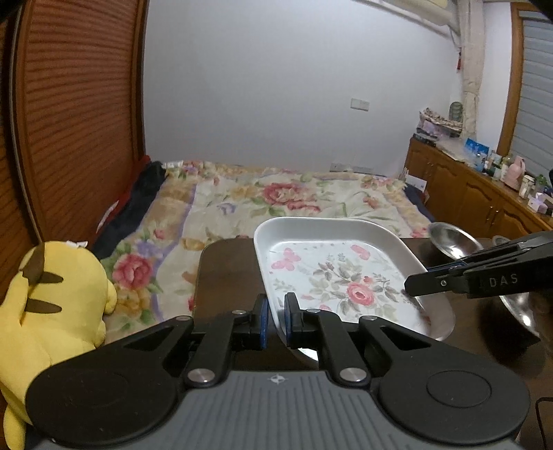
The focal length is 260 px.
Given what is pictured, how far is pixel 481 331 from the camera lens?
0.855ft

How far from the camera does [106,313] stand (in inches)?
18.25

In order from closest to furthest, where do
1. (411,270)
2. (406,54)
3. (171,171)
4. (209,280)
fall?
(411,270)
(209,280)
(171,171)
(406,54)

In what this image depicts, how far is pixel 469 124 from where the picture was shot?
1542 mm

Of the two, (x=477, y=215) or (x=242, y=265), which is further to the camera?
(x=477, y=215)

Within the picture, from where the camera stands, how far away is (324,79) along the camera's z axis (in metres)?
1.702

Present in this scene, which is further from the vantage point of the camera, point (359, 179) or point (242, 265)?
point (359, 179)

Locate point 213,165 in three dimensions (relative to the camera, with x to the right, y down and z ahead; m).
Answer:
(-0.347, -0.390, 1.286)

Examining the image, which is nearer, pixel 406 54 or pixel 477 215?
pixel 477 215

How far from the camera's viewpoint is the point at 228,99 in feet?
5.639

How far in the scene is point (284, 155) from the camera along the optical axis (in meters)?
2.038

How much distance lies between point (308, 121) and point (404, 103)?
90.4cm

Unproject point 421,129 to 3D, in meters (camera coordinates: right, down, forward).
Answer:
(1.265, -0.985, 1.880)

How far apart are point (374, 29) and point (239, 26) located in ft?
3.514

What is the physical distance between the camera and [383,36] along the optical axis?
4.861ft

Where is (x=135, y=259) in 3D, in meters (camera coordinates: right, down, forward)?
(-0.385, 0.051, 0.609)

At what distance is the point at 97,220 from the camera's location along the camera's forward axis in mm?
710

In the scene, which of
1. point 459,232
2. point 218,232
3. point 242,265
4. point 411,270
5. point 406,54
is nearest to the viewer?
point 411,270

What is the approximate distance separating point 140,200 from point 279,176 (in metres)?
0.710

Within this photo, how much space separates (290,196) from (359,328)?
3.544ft

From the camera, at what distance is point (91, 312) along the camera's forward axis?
1.269 ft

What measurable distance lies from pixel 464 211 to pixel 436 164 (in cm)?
48.3

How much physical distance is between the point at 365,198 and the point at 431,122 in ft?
4.208
